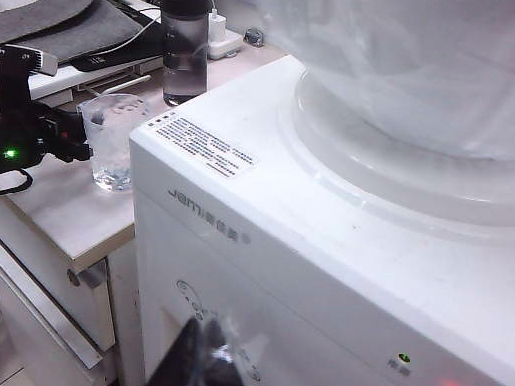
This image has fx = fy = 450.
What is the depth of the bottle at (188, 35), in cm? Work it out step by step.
True size: about 6.3 cm
Edges: (164, 36), (207, 35)
Size in the image = sqrt((207 - 164)^2 + (36 - 35)^2) = 43 px
Distance from the camera = focal length * true size / size in the image = 450 * 6.3 / 43 = 65.9 cm
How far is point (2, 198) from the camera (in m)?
0.556
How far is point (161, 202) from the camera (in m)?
0.304
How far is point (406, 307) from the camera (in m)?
0.204
